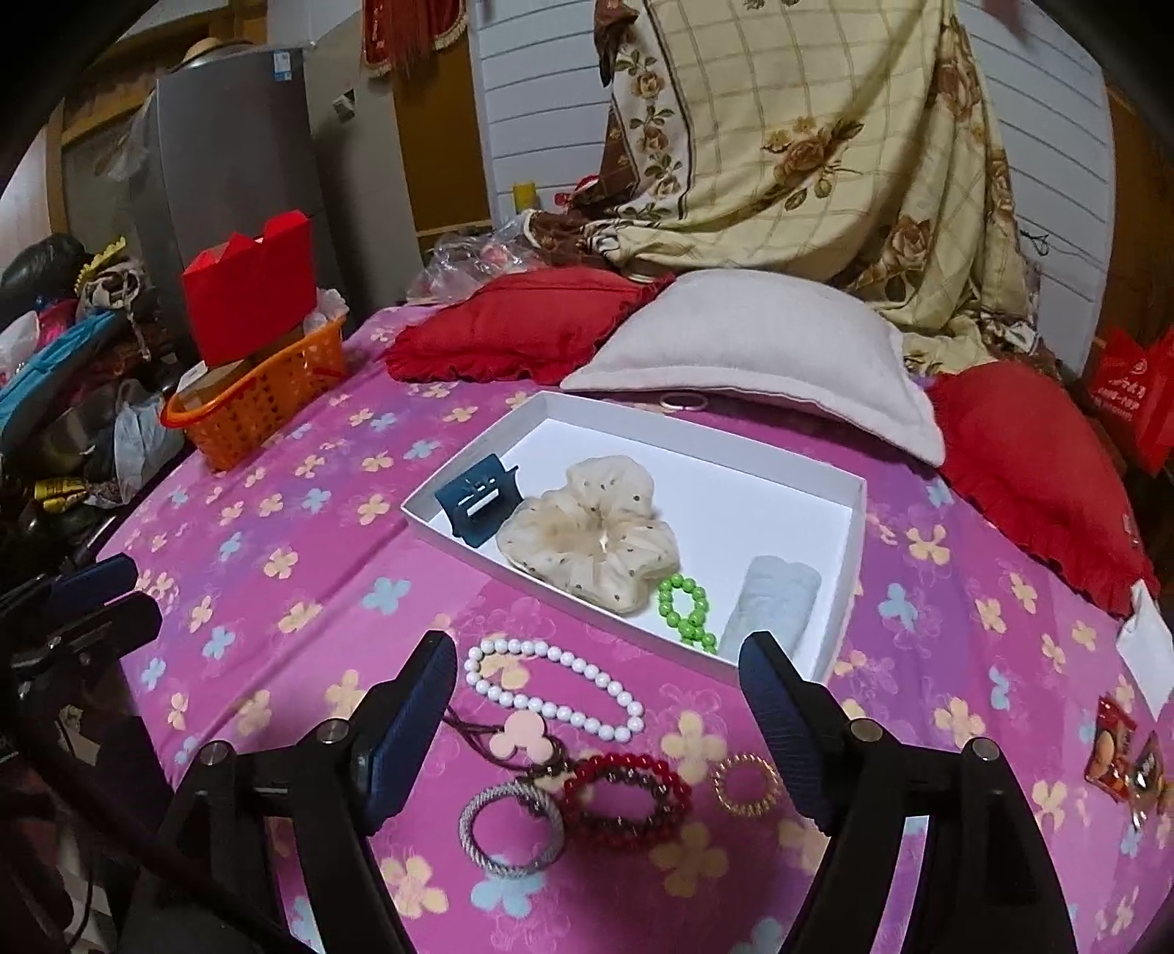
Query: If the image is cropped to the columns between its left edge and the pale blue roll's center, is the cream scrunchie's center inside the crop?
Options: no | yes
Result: yes
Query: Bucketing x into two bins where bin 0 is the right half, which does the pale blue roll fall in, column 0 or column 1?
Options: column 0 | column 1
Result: column 0
